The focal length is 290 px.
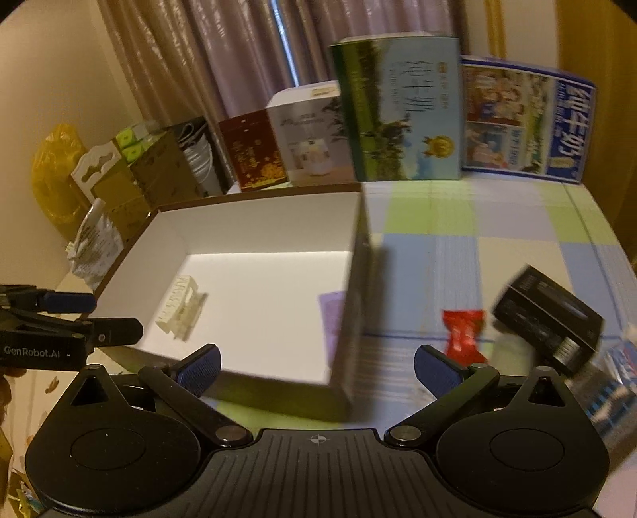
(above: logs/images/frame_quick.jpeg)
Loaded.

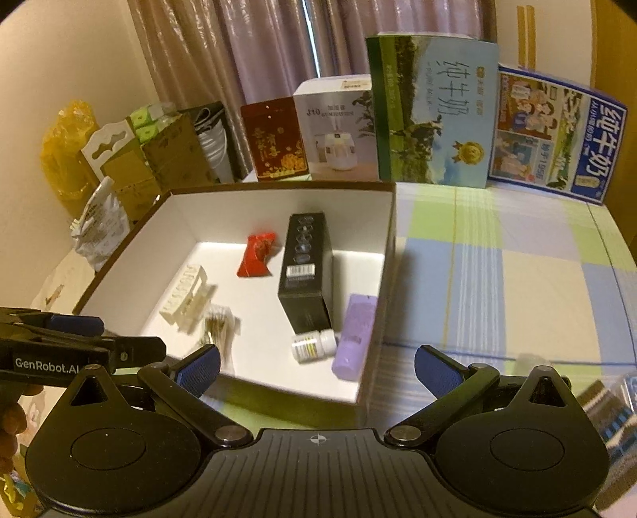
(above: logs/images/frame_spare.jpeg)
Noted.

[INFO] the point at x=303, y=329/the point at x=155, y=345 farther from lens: The point at x=303, y=329
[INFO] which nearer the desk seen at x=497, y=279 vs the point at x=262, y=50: The desk seen at x=497, y=279
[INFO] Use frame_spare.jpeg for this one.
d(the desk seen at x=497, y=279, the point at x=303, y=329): 26.2cm
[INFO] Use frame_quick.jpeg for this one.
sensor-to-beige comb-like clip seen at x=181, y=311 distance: 38.6cm
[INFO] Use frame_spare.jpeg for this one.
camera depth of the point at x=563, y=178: 40.5cm
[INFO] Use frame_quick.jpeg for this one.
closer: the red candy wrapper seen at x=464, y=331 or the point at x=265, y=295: The red candy wrapper seen at x=464, y=331
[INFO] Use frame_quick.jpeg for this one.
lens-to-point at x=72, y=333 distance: 12.4cm
